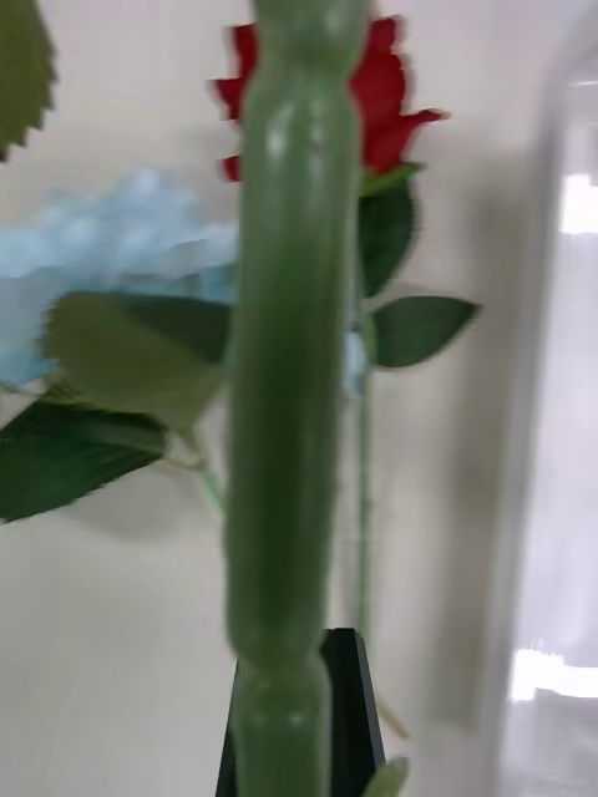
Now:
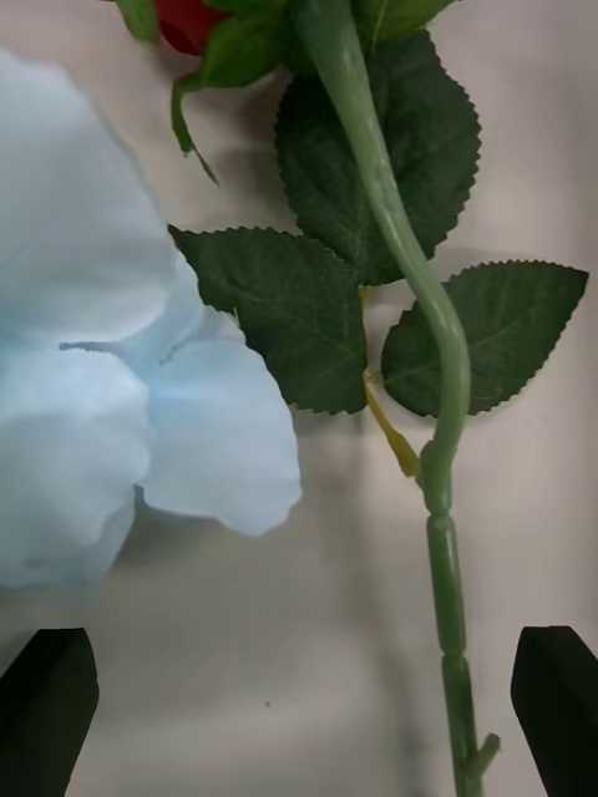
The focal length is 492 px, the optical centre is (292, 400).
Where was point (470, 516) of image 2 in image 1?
[371, 420]
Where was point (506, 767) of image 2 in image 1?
[369, 541]
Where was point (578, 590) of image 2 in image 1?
[421, 467]
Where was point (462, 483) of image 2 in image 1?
[370, 403]
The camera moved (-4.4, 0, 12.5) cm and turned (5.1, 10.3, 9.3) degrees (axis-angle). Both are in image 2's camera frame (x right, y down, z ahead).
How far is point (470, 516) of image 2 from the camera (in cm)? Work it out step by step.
Match in image 1: (371, 420)
Lens distortion: small
With the camera's turn undone = (371, 420) rotated by (-5.1, -10.3, -9.3) degrees = (288, 458)
Parallax in x = 288 - 470 = -182 px
Pixels from centre = 288 - 292 = -4 px
Depth = (focal length * move right - pixels from centre * move ahead) / parallax = (492 * (-4.4) - (-4) * 12.5) / (-182) = (-2164.8 - (-50)) / (-182) = -2114.8 / (-182) = 11.6 cm
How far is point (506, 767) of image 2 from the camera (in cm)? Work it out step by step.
Match in image 1: (369, 541)
Lens distortion: too large to triangulate
Depth by eye ~ 11.6 cm
